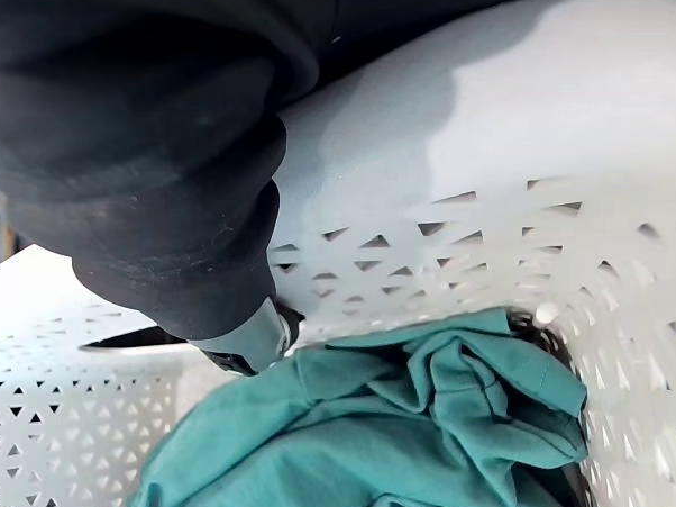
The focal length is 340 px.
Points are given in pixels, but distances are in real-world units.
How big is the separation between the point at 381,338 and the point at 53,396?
19.7 cm

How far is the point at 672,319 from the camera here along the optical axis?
8.6 centimetres

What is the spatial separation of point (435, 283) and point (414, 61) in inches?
3.01

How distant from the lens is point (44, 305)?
12.1cm

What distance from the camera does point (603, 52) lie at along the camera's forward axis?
0.185 ft

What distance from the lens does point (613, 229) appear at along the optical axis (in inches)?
3.56

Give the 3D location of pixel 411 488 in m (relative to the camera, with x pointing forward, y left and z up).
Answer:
(0.144, -0.032, -0.102)

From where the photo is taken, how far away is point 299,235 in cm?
8.6

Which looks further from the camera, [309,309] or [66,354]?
[66,354]

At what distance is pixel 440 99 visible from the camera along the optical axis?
62mm

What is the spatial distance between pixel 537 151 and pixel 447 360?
114 millimetres

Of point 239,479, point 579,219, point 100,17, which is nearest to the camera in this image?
point 100,17

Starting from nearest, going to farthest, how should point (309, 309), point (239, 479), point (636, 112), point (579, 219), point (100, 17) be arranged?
1. point (100, 17)
2. point (636, 112)
3. point (579, 219)
4. point (309, 309)
5. point (239, 479)

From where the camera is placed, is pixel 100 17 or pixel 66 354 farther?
pixel 66 354

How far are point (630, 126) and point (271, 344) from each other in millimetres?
102

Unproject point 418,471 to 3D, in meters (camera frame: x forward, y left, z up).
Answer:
(0.144, -0.035, -0.095)

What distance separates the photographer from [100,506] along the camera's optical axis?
0.653 ft

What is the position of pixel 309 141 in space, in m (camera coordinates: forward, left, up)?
(0.069, 0.006, 0.022)

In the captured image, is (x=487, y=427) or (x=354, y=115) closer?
(x=354, y=115)

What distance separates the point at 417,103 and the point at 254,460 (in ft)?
0.58

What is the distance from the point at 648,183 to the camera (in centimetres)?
7.3

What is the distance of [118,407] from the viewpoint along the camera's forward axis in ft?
0.73

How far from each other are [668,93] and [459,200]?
0.04 metres
